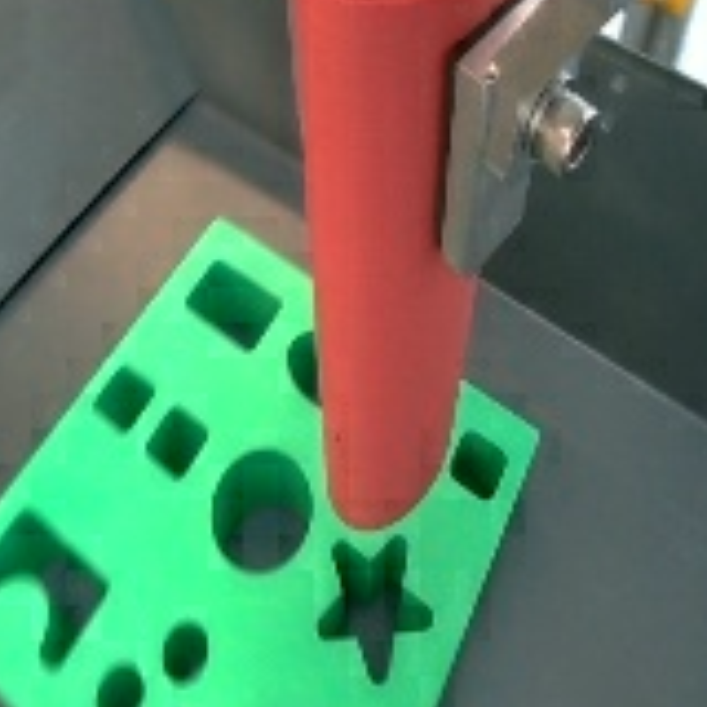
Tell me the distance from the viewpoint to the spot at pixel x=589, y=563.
0.406 m.

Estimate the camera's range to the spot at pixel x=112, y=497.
0.368 m.

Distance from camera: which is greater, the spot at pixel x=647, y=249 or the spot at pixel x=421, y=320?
The spot at pixel x=647, y=249.

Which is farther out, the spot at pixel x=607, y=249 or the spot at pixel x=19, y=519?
The spot at pixel x=607, y=249.

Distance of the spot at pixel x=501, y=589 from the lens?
0.400 m.

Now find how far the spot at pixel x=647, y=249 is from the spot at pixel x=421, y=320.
0.311 m.

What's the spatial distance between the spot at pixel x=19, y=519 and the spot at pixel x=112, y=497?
0.048 m.

